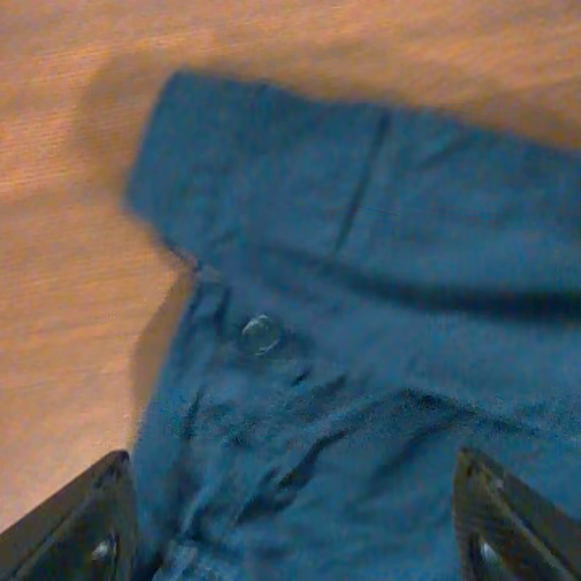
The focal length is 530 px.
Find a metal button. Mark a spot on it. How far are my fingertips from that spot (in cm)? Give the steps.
Where the fingertips would meet: pixel (294, 477), depth ≈ 9.5 cm
Metal button: pixel (262, 331), depth ≈ 25.9 cm
Ahead = object depth − fingertip depth = 25.9 − 9.5 = 16.4 cm
Right of the fingertips ≈ -1.7 cm
Down from the fingertips ≈ -1.4 cm
Distance = √(ahead² + right² + down²) = √(16.4² + (-1.7)² + (-1.4)²) = 16.5 cm
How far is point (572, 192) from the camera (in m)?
0.246
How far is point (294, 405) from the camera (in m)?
0.263
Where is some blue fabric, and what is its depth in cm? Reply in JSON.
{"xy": [535, 307], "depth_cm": 24.1}
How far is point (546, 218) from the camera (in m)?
0.243
